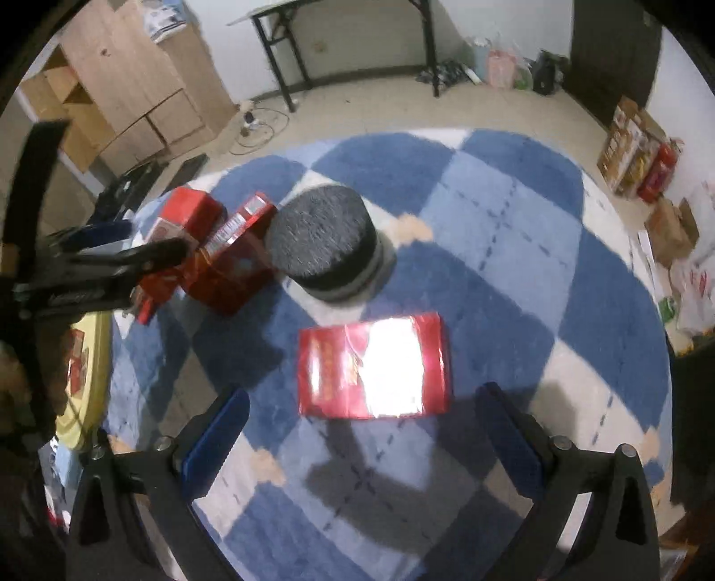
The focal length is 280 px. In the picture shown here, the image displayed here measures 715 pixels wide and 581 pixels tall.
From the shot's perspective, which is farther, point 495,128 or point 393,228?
point 495,128

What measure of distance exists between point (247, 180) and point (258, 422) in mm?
293

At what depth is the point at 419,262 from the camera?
0.734 ft

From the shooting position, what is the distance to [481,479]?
15.6cm

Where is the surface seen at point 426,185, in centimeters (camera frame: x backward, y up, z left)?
(-25.1, 11.7, -6.7)

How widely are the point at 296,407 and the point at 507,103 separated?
1703 mm

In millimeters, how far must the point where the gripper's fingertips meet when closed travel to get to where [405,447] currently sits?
90

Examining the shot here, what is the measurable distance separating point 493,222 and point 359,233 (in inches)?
5.02

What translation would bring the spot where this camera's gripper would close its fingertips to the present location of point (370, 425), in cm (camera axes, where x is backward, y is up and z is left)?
(-6.2, -5.3, -0.8)

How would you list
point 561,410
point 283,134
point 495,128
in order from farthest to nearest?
point 283,134, point 495,128, point 561,410

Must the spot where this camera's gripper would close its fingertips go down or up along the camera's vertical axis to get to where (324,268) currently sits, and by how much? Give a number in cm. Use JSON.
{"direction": "up", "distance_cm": 6.0}

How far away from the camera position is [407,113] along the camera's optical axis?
1.122 meters

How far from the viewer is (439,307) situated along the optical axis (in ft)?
0.681

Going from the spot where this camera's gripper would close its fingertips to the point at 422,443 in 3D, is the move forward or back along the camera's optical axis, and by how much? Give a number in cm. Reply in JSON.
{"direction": "forward", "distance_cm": 4.9}

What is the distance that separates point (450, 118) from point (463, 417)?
1361 millimetres

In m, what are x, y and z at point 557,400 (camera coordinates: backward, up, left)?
(-0.158, -0.071, -0.148)

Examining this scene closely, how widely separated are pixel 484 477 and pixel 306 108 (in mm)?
1775

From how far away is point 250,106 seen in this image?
4.905 feet

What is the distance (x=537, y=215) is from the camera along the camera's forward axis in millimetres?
211

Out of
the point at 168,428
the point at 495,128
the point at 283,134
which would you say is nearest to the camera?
the point at 168,428

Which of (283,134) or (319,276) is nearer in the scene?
(319,276)

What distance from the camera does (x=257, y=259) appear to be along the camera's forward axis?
22.6cm

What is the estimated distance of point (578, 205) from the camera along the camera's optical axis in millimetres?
204

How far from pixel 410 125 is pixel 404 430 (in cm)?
129.5

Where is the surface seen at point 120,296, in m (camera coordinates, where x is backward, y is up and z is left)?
(-0.135, 0.005, 0.158)

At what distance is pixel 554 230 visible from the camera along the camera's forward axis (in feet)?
0.662

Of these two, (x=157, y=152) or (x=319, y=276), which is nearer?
(x=319, y=276)
